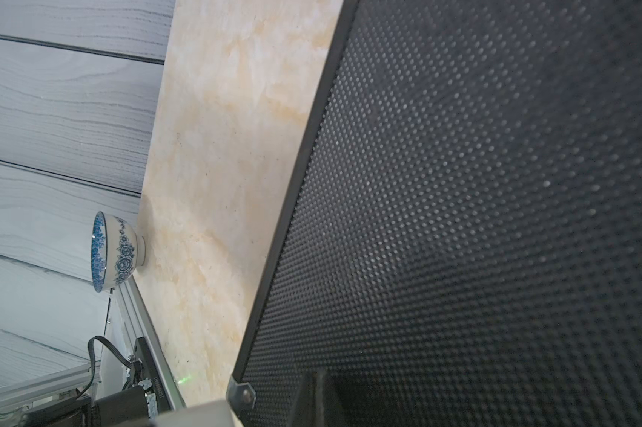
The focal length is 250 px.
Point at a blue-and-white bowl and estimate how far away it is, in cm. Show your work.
Location: (115, 252)
Endpoints: (118, 217), (118, 285)
Apparent size = 285 - 217 = 68 px
Actual size: about 9.2 cm
Distance from the camera = focal length * actual size / apparent size = 250 * 9.2 / 68 = 33.8 cm
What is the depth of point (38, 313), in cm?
50.0
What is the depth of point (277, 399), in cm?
11.6
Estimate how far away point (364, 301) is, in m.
0.090
